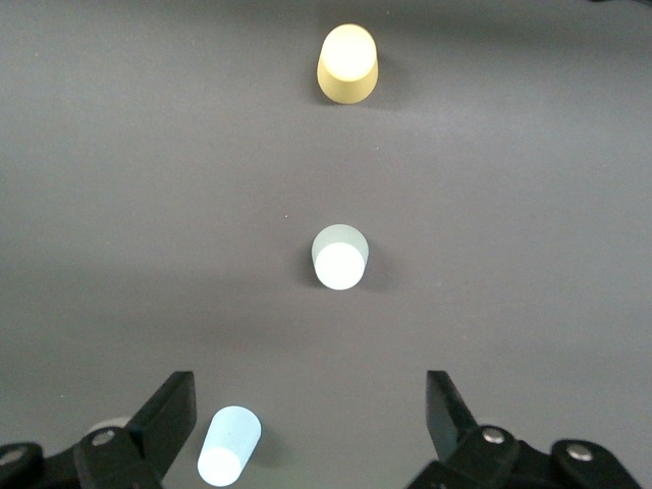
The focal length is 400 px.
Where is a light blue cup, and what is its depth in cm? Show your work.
Pixel: (231, 446)
Edge pixels: (206, 435), (250, 457)
Apparent span = sqrt((250 - 206)^2 + (457 - 435)^2) = 49 px
Actual span ≈ 6.7 cm
Depth = focal length * actual span / apparent span = 400 * 6.7 / 49 = 54.7 cm
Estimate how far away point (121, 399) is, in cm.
58.9
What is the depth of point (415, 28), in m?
0.484
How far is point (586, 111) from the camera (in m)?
0.496
